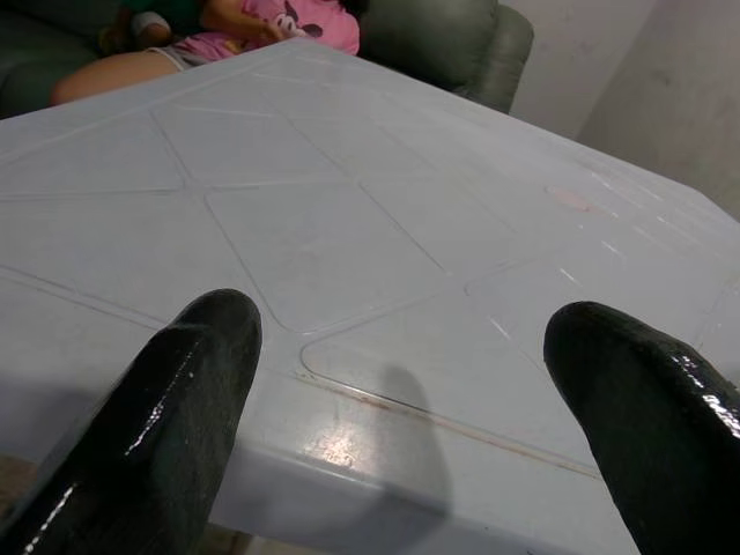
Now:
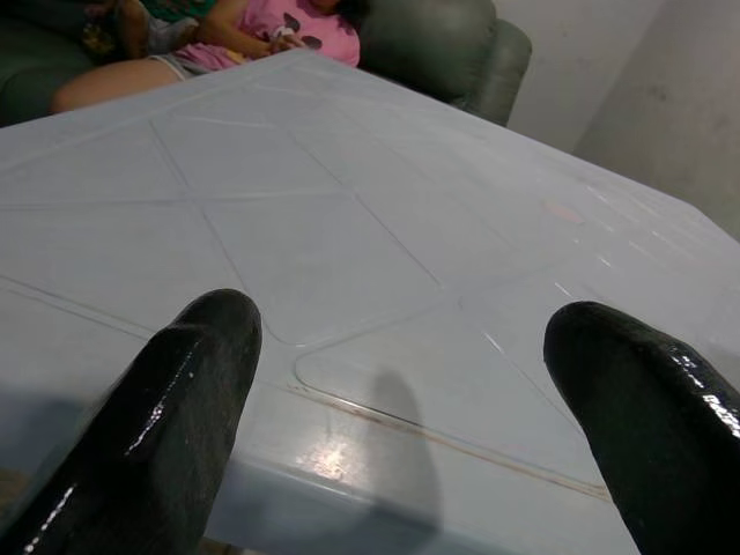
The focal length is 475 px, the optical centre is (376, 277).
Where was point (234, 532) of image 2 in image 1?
[243, 519]
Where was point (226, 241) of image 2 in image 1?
[229, 230]
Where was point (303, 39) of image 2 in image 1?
[304, 28]
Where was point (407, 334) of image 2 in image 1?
[413, 321]
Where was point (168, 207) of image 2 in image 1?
[170, 197]
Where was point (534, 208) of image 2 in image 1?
[538, 195]
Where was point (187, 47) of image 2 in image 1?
[186, 39]
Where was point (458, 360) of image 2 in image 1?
[464, 346]
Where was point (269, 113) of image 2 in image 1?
[270, 102]
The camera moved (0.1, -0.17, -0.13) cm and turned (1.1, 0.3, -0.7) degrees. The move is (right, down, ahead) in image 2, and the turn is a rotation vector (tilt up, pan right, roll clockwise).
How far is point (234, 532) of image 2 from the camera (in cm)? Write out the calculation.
In image 1: (243, 519)
Lens distortion: small
With the camera's turn undone = (243, 519) rotated by (-1.1, -0.3, 0.7) degrees = (236, 529)
Parallax in y = 529 - 532 = -3 px, too small to triangulate
Depth ≈ 14.4 cm
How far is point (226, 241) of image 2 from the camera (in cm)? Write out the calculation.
In image 1: (229, 230)
Lens distortion: small
With the camera's turn undone = (229, 230) rotated by (-1.1, -0.3, 0.7) degrees = (227, 237)
Parallax in y = 237 - 241 = -4 px, too small to triangulate
Depth ≈ 22.4 cm
